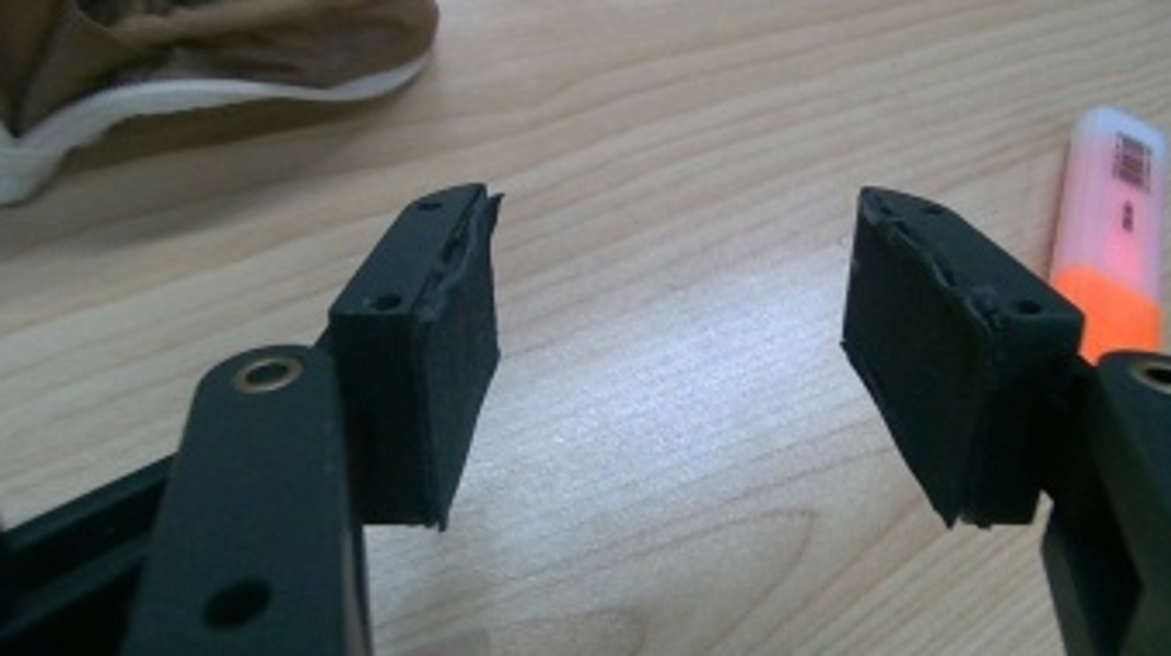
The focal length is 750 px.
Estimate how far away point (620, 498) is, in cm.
14.4
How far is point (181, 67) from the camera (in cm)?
14.2
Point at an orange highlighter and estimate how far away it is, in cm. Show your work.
Pixel: (1110, 215)
Opposite edges: (1060, 233), (1160, 237)
Span in the image = √((1160 − 1060)² + (237 − 233)²) = 100 px
Real span ≈ 2.5 cm
Distance = focal length × real span ÷ span in the image = 750 × 2.5 ÷ 100 = 18.8 cm
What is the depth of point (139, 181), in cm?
16.4
